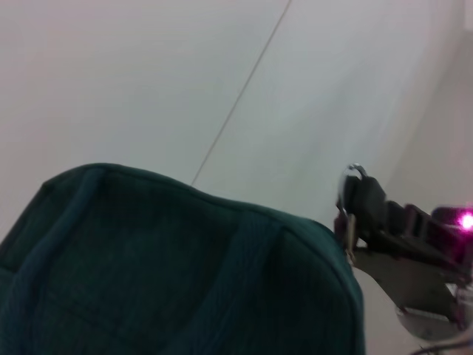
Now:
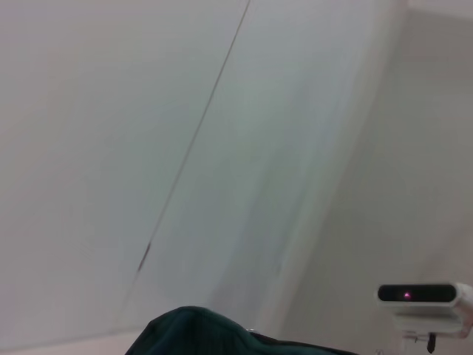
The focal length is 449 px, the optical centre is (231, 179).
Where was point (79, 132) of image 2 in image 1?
[114, 87]
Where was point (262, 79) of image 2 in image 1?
[302, 77]
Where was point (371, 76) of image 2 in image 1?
[417, 101]
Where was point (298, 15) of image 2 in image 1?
[344, 18]
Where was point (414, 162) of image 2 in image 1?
[458, 193]
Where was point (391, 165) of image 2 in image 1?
[433, 195]
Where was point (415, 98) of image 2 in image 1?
[462, 128]
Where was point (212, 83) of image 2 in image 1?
[251, 68]
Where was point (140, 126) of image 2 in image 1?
[175, 95]
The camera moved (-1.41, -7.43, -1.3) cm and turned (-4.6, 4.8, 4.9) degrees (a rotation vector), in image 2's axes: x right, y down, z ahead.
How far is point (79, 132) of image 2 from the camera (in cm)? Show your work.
Match in image 1: (114, 87)
Lens distortion: small
Corrected for the turn = (114, 87) rotated by (4.6, -4.8, -4.9) degrees = (61, 58)
Disparity in y = 58 - 132 = -74 px
Pixels from centre = 58 - 179 = -121 px
Depth = (focal length * move down - pixels from centre * move ahead) / disparity = (449 * (-7.43) - (-121) * (-1.3)) / (-74) = (-3336.07 - 157.3) / (-74) = -3493.37 / (-74) = 47.2 cm
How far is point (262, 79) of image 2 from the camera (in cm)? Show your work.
Match in image 1: (302, 77)
Lens distortion: small
Corrected for the turn = (302, 77) rotated by (4.6, -4.8, -4.9) degrees = (254, 35)
Disparity in y = 35 - 79 = -44 px
Pixels from centre = 35 - 179 = -144 px
Depth = (focal length * move down - pixels from centre * move ahead) / disparity = (449 * (-7.43) - (-144) * (-1.3)) / (-44) = (-3336.07 - 187.2) / (-44) = -3523.27 / (-44) = 80.1 cm
